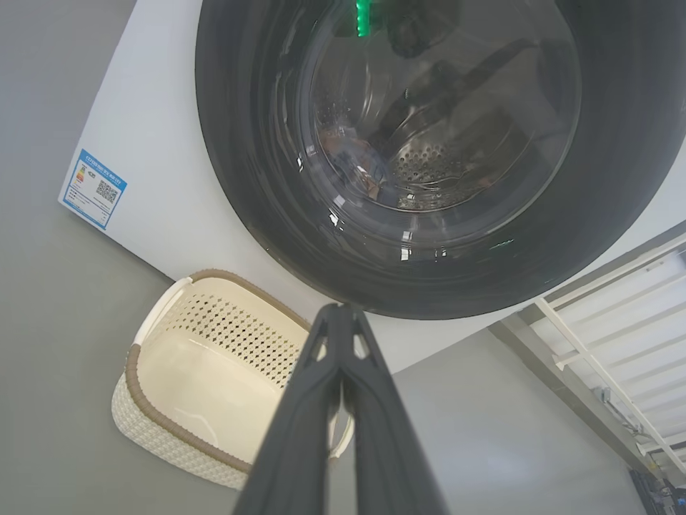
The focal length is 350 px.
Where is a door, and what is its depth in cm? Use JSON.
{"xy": [251, 179], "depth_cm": 39.1}
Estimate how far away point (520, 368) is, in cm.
144.7
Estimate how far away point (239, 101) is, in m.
0.351
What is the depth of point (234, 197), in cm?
40.4
